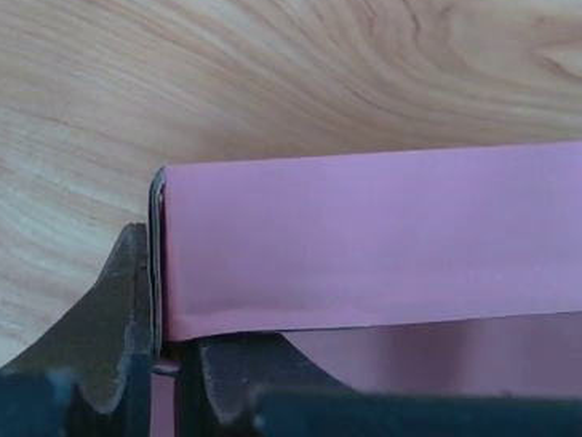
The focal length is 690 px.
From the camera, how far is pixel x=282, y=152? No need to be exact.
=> 18 centimetres or so.
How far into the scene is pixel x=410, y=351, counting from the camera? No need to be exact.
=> Maybe 18 centimetres.
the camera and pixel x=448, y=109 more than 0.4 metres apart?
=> nope
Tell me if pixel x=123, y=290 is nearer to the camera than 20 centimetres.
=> yep
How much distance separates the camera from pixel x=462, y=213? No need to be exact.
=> It's 10 centimetres away.
